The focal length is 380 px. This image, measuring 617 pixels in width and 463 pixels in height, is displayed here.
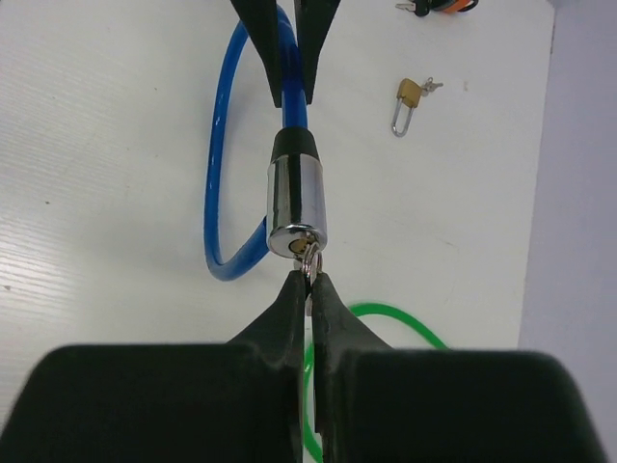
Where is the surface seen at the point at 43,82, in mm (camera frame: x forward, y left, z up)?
(284, 204, 117)

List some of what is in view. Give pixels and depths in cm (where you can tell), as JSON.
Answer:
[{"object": "small silver key", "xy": [308, 261], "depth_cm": 15.0}, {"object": "blue plastic-coated cable lock", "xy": [214, 184]}, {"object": "small brass padlock", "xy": [407, 96], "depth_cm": 46.8}]

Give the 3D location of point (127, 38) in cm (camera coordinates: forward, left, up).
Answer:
(31.6, 15.6, 16.7)

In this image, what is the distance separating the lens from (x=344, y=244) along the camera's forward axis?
16.41 inches

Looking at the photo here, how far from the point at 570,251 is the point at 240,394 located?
649 mm

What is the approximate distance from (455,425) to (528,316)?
642mm

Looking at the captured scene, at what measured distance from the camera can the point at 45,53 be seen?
11.24 inches

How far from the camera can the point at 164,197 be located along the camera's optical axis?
1.059ft

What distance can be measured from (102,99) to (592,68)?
714 mm

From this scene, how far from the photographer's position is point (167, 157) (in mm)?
326

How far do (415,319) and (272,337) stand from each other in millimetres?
403

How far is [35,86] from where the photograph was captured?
11.06 inches

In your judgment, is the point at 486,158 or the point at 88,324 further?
the point at 486,158

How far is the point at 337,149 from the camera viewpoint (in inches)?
16.57

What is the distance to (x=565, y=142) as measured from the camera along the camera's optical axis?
0.607 m

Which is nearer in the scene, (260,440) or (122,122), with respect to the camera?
(260,440)

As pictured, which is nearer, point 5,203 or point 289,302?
point 289,302

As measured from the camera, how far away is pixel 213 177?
34.1 centimetres
